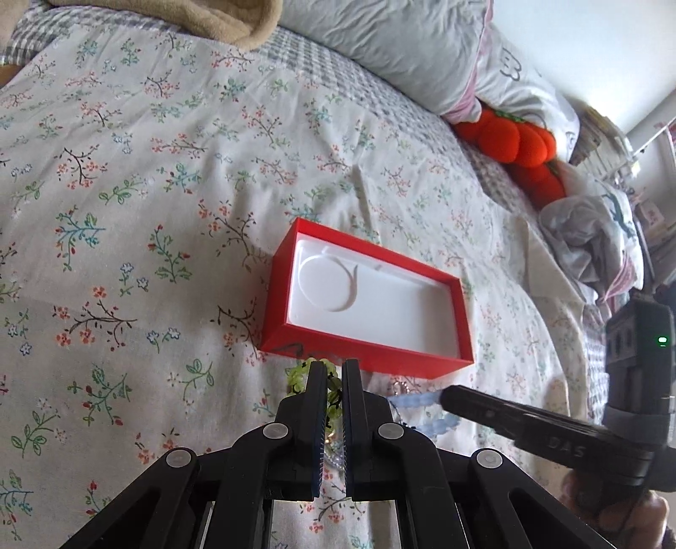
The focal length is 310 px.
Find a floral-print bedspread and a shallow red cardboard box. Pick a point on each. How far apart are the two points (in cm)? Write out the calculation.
Floral-print bedspread: at (160, 164), depth ≈ 24.5 cm
Shallow red cardboard box: at (282, 338), depth ≈ 20.9 cm
Offset across the image ≈ 20.0 cm
Depth offset = 24.5 - 20.9 = 3.6 cm
Total distance = √(offset across the image² + depth offset²) = √(20.0² + 3.6²) = 20.3 cm
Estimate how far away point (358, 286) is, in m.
0.266
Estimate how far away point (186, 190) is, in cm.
25.1
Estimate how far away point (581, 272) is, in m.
0.634
